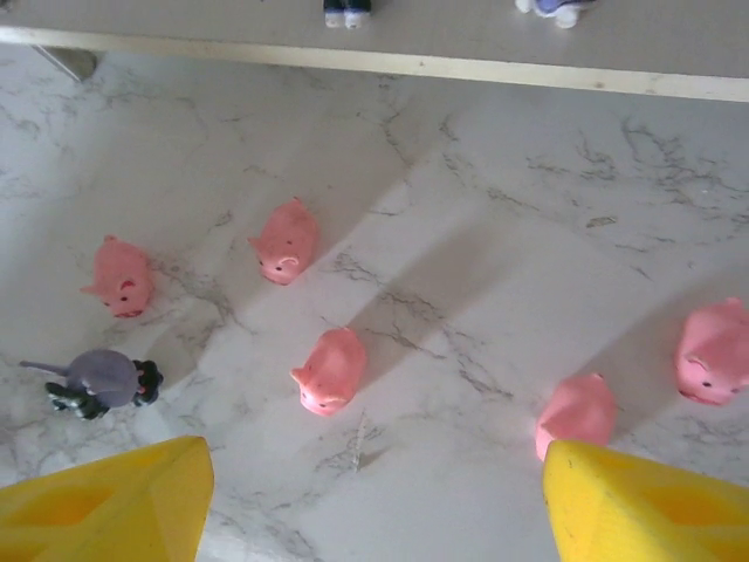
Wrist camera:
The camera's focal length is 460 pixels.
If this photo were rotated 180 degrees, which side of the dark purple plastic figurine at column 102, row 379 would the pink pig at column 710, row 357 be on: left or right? Left
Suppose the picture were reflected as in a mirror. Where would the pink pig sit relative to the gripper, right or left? Left
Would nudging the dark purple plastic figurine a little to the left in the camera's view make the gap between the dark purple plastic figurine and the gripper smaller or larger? Larger
